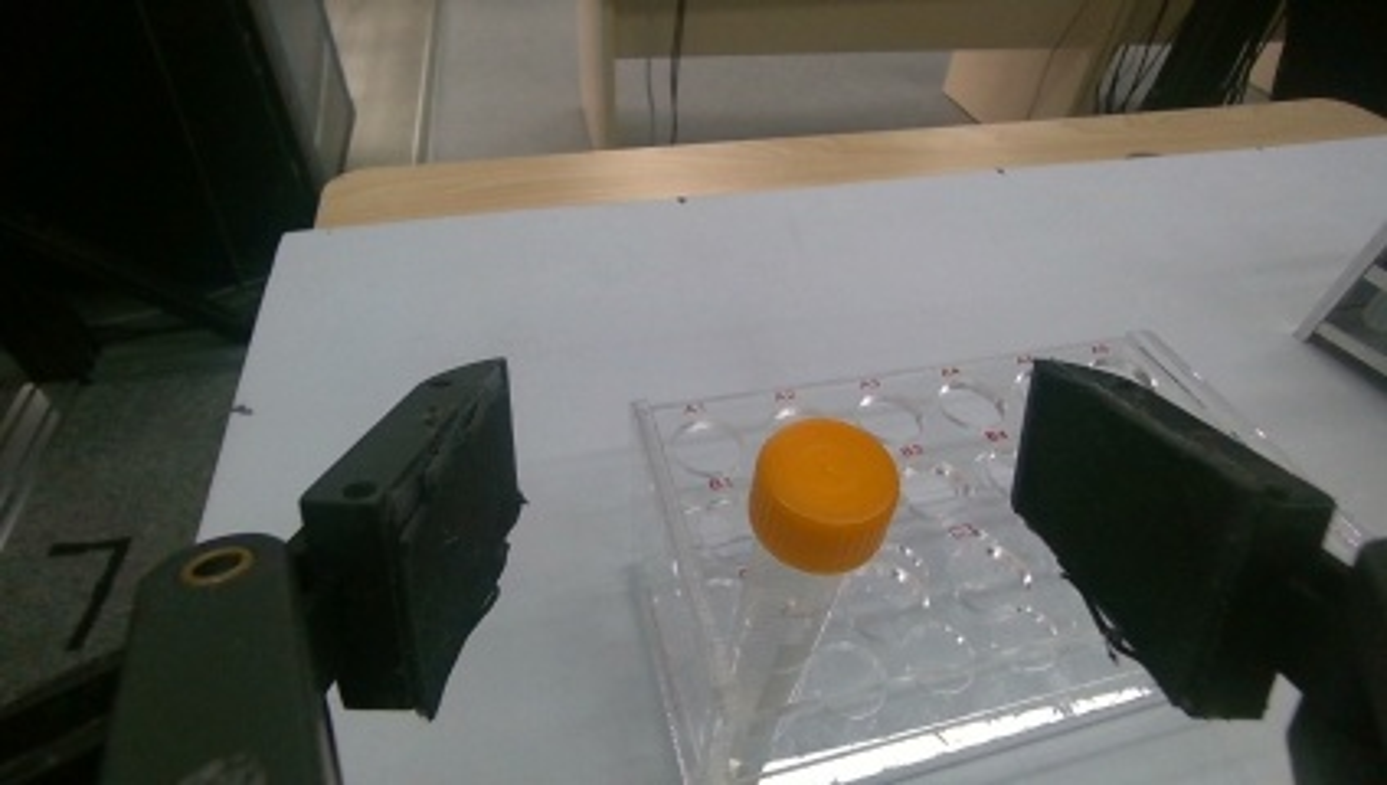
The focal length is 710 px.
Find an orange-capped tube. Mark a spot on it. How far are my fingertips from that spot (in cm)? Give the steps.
Where the fingertips would meet: at (756, 405), depth ≈ 11.2 cm
Orange-capped tube: at (825, 495), depth ≈ 9.8 cm
Forward = object depth - fingertip depth = 9.8 - 11.2 = -1.4 cm
Right of the fingertips ≈ 0.8 cm
Down from the fingertips ≈ 1.2 cm
Total distance = √(forward² + right² + down²) = √((-1.4)² + 0.8² + 1.2²) = 2.0 cm
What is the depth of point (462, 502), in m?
0.08
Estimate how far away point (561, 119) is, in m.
2.05
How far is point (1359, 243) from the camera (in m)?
0.39
